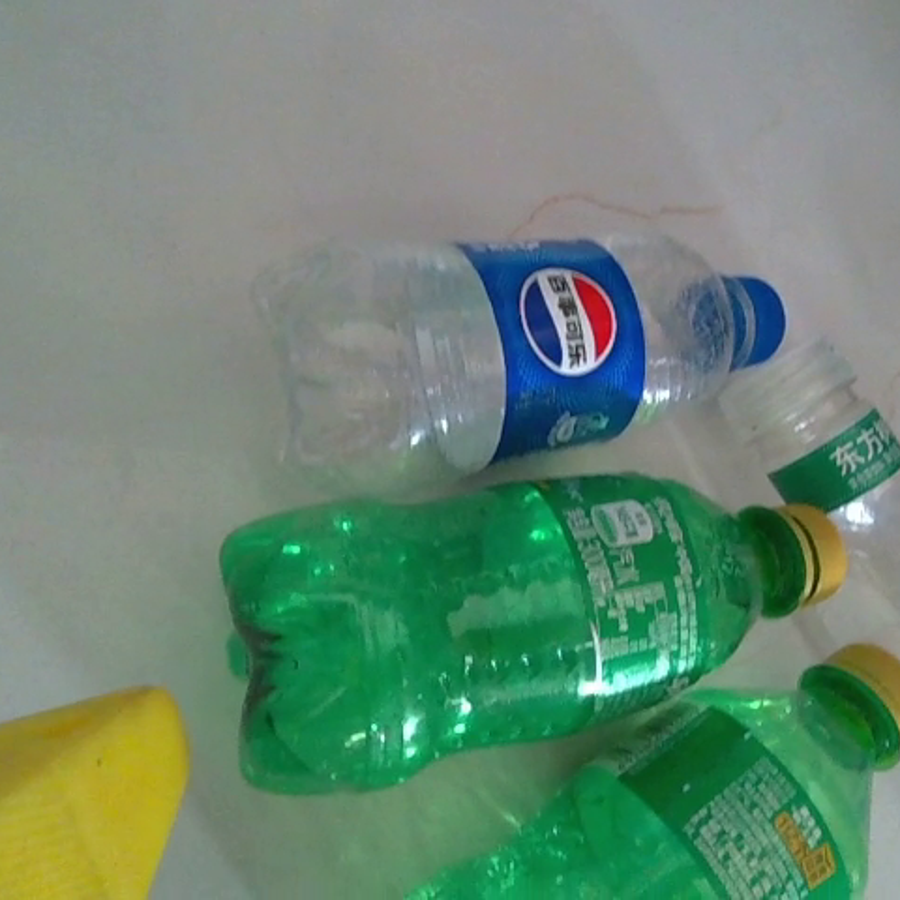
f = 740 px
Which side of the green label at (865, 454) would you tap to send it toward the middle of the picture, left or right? right
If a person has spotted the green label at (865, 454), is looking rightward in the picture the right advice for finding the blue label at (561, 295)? no
